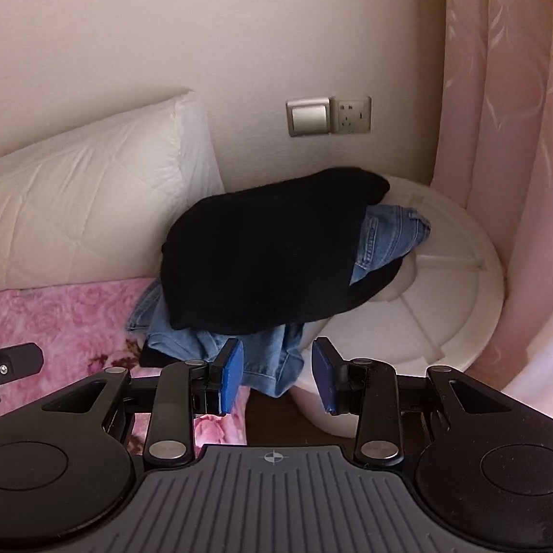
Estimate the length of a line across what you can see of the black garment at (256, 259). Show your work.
Actual size ≈ 33.5 cm
Edges: (162, 282), (359, 236)
Apparent size = sqrt((359 - 162)^2 + (282 - 236)^2) = 202 px
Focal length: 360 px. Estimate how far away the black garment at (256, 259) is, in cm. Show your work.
Depth = focal length * actual size / apparent size = 360 * 33.5 / 202 = 59.7 cm
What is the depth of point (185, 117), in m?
0.640
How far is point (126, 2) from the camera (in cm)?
52.4
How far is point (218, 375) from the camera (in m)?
0.097
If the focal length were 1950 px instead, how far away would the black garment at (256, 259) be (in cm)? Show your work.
Depth = focal length * actual size / apparent size = 1950 * 33.5 / 202 = 323.4 cm
